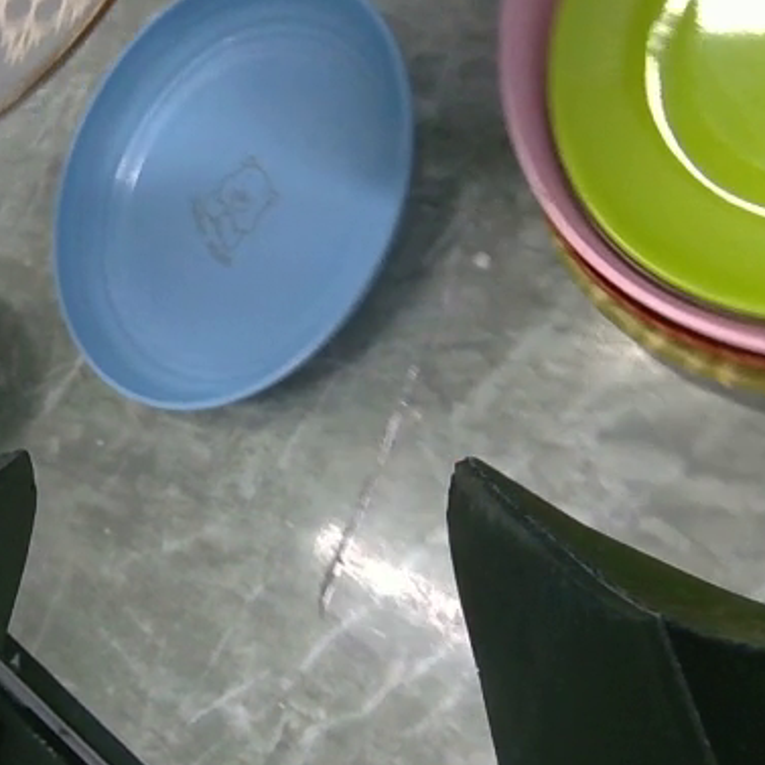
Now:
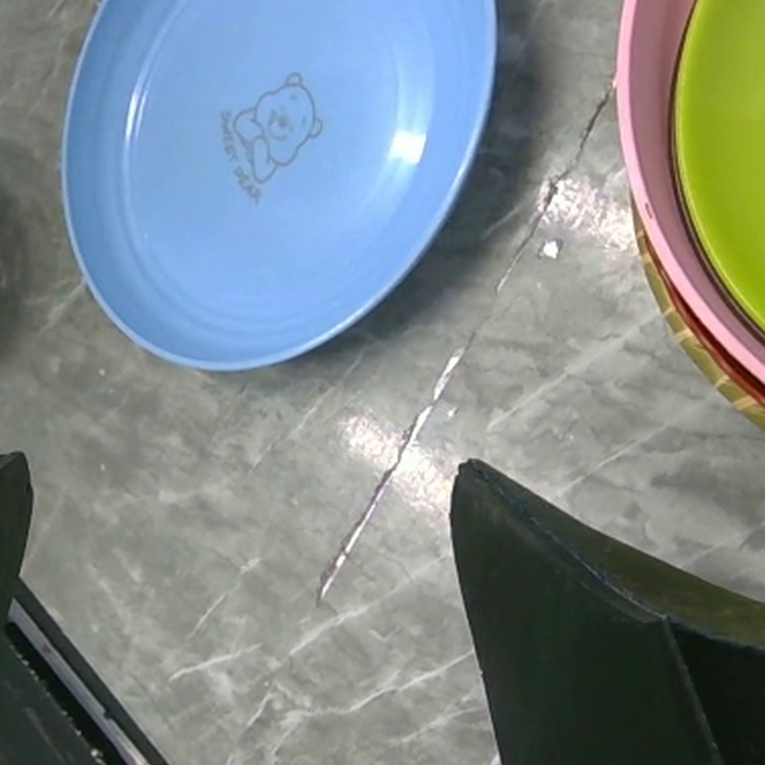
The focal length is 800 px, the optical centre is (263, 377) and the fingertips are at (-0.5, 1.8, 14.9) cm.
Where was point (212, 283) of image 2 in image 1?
[194, 341]
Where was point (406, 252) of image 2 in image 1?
[359, 277]
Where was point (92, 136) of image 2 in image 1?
[78, 234]
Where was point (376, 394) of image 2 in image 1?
[350, 412]
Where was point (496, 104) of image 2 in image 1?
[419, 154]
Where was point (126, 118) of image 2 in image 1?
[107, 215]
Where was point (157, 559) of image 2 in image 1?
[166, 607]
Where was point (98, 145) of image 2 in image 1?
[84, 240]
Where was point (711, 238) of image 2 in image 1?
[597, 206]
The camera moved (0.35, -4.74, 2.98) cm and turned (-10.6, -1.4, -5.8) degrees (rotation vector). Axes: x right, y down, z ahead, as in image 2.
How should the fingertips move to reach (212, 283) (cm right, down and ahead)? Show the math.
Match in image 1: (194, 341)
Lens distortion: small
Corrected for the turn = (194, 341) rotated by (10.6, 1.4, 5.8) degrees = (224, 184)
Parallax in y = 184 − 283 = -99 px
Pixels from centre = 184 − 377 = -193 px
Depth = (focal length × move down − pixels from centre × move ahead) ÷ parallax = (800 × (-4.74) − (-193) × 2.98) ÷ (-99) = (-3792 − (-575.14)) ÷ (-99) = -3216.86 ÷ (-99) = 32.5 cm
Right of the camera = (x − centre x) × depth ÷ focal length = (212 − 263) × 32.5 ÷ 800 = -2.1 cm
Down from the camera = (y − centre y) × depth ÷ focal length = (283 − 377) × 32.5 ÷ 800 = -3.8 cm
Offset = (right, down, depth) − fingertips = (-2.1, -3.8, 32.5) − (-0.5, 1.8, 14.9) = (-1.6, -5.6, 17.6) cm
Between the fingers? no
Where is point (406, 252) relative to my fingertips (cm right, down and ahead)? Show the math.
Match in image 1: (359, 277)
Lens distortion: small
Corrected for the turn = (359, 277) rotated by (10.6, 1.4, 5.8) degrees = (401, 133)
Parallax in y = 133 − 252 = -119 px
Pixels from centre = 133 − 377 = -244 px
Depth = (focal length × move down − pixels from centre × move ahead) ÷ parallax = (800 × (-4.74) − (-244) × 2.98) ÷ (-119) = (-3792 − (-727.12)) ÷ (-119) = -3064.88 ÷ (-119) = 25.8 cm
Right of the camera = (x − centre x) × depth ÷ focal length = (406 − 263) × 25.8 ÷ 800 = 4.6 cm
Down from the camera = (y − centre y) × depth ÷ focal length = (252 − 377) × 25.8 ÷ 800 = -4.0 cm
Offset = (right, down, depth) − fingertips = (4.6, -4.0, 25.8) − (-0.5, 1.8, 14.9) = (5.1, -5.8, 10.9) cm
Between the fingers? no
